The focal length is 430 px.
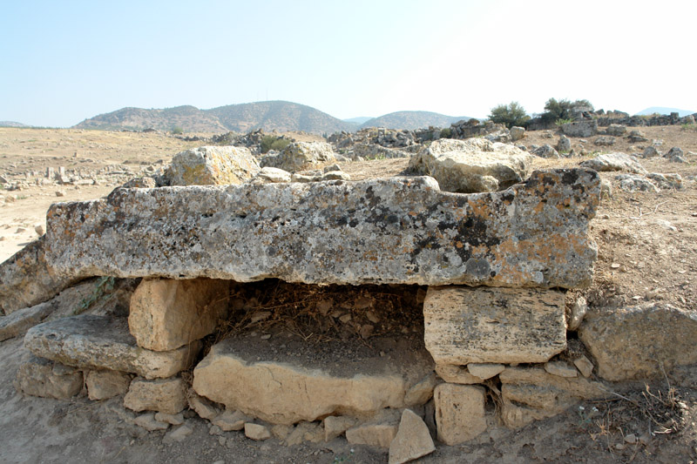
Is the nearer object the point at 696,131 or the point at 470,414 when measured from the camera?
the point at 470,414

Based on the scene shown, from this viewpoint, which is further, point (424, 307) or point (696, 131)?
point (696, 131)

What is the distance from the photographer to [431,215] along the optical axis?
2.43 m

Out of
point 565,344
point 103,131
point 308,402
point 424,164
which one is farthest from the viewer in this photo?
point 103,131

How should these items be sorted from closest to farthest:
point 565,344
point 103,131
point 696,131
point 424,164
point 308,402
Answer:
point 565,344
point 308,402
point 424,164
point 696,131
point 103,131

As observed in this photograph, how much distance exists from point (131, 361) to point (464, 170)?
2.92 meters

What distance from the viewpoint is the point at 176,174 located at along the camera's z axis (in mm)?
3797

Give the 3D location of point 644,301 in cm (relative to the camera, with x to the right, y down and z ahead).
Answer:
(170, 40, 244)

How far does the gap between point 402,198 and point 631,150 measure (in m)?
12.6

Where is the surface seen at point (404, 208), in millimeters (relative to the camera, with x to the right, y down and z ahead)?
(328, -137, 2484)

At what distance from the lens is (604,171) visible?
4598 mm

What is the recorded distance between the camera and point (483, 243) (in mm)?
2367

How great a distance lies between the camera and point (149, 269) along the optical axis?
278cm

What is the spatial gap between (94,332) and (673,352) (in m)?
3.92

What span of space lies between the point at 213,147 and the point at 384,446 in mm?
2951

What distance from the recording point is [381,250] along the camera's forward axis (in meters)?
2.45

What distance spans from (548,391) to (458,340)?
23.0 inches

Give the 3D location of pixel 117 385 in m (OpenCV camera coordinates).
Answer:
(-1.82, 1.21, 3.35)

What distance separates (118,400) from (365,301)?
208 cm

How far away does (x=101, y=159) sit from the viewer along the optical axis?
65.6 feet

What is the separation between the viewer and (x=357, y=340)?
3.13m

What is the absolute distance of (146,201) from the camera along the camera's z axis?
114 inches

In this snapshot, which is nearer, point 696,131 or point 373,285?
point 373,285
